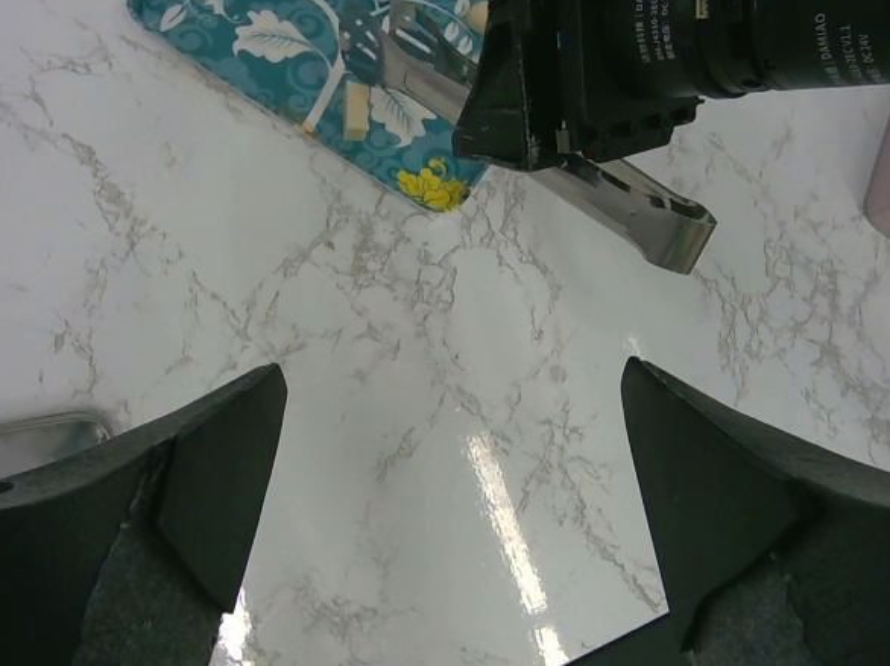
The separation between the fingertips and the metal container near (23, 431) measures 29.7cm.
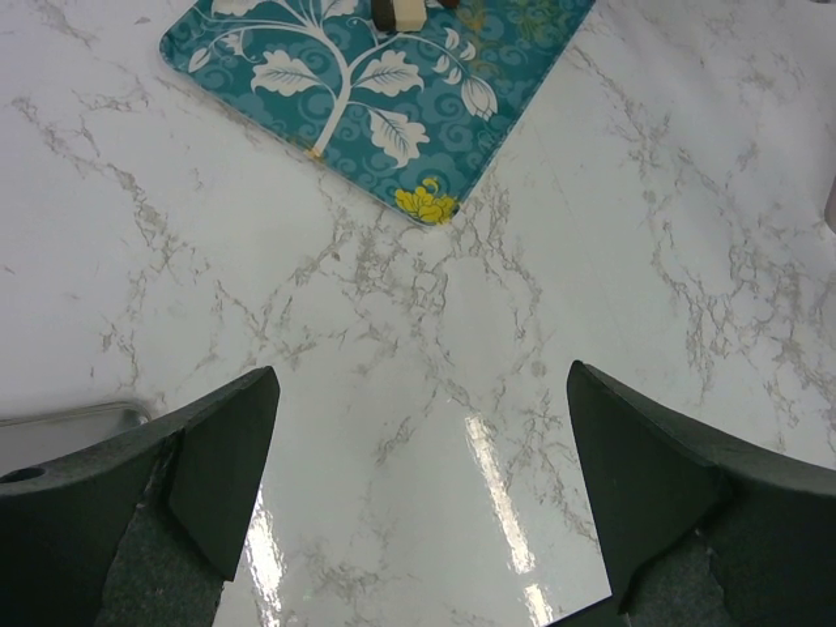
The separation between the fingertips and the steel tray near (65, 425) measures 28.9cm.
